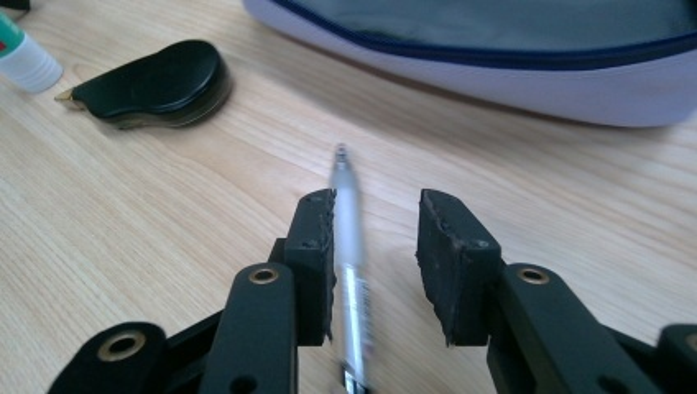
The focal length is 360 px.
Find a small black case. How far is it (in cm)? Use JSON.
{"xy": [155, 81], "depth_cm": 17.6}
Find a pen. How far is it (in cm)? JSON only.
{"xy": [352, 247], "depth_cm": 13.4}
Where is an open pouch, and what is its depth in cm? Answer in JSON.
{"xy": [508, 74], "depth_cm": 12.0}
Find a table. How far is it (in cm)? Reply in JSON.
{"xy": [124, 229], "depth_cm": 15.9}
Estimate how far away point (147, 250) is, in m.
0.152
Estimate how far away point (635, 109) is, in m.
0.123
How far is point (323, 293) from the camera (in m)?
0.074
